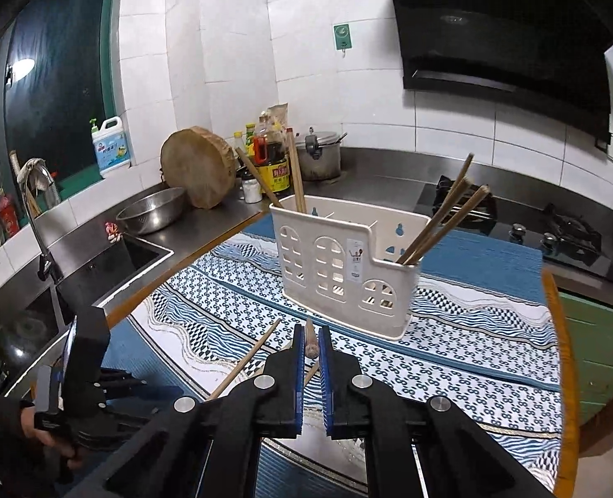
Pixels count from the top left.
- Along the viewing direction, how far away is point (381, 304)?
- Around 281 millimetres.
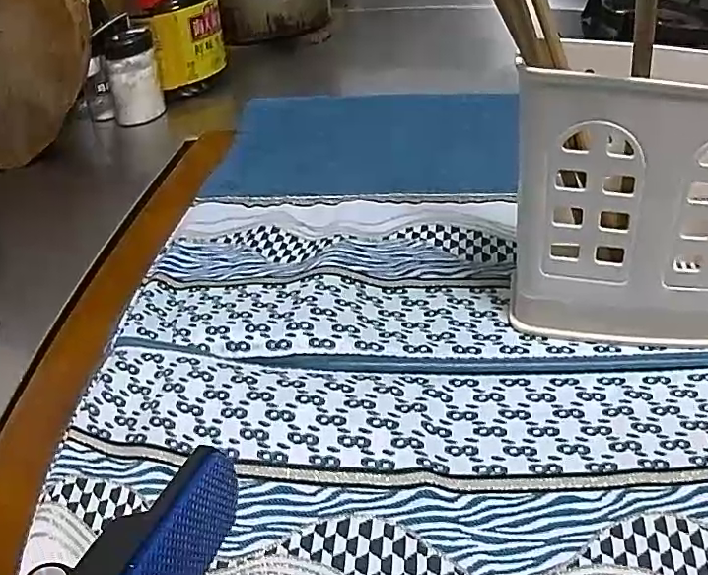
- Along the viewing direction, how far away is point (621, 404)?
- Around 273 millimetres.
